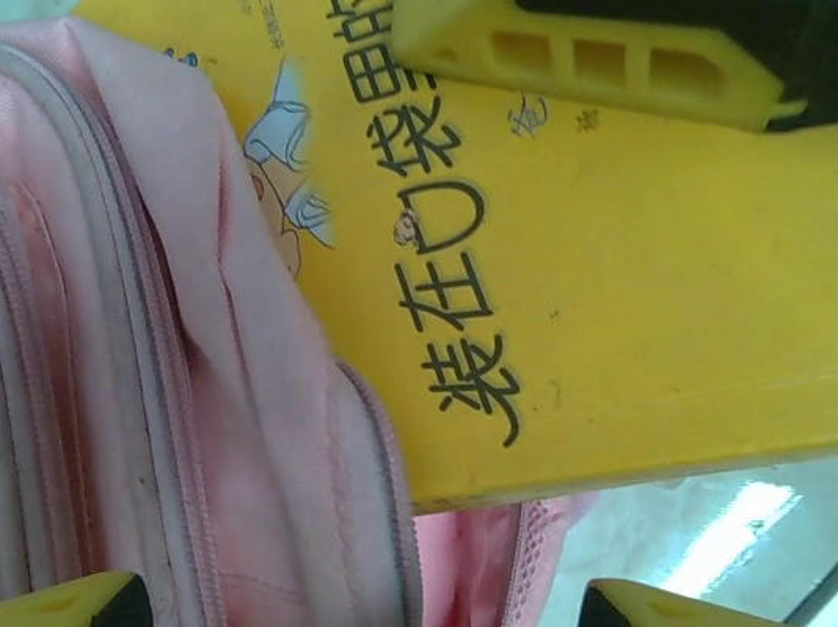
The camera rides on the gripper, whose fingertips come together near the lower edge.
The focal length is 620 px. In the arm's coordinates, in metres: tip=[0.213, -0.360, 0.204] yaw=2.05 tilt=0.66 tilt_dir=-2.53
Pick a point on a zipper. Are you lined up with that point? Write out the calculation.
Zipper: at (176, 519)
Spot straight below the gripper: (365, 603)
Error right in the image: about -0.033 m
Error up in the image: about 0.013 m
Image right, in the arm's axes = (cos(yaw), sin(yaw)) = (cos(2.05), sin(2.05)) = (-0.461, 0.887)
Image up, in the arm's axes = (-sin(yaw), cos(yaw)) = (-0.887, -0.461)
Move = error right * image right + error up * image up = -0.033 * (-0.461, 0.887) + 0.013 * (-0.887, -0.461) = (0.004, -0.035) m
Target = tip + move = (0.213, -0.360) + (0.004, -0.035) = (0.217, -0.395) m
Length of the move = sqrt(0.004^2 + (-0.035)^2) = 0.035 m
Lined up (within 0.02 m)? 0.035 >= 0.02, so no
